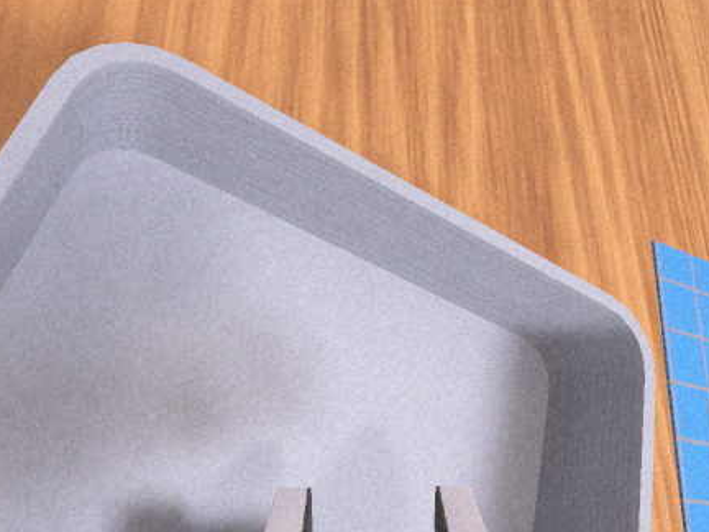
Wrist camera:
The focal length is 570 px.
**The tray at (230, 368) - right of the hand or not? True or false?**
False

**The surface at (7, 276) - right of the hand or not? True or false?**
False

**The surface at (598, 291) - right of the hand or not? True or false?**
True

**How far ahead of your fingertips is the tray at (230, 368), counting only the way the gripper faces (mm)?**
Roughly 39 mm.

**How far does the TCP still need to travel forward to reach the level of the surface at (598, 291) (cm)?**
It's 6.1 cm.

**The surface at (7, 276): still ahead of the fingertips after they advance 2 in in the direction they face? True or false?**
False

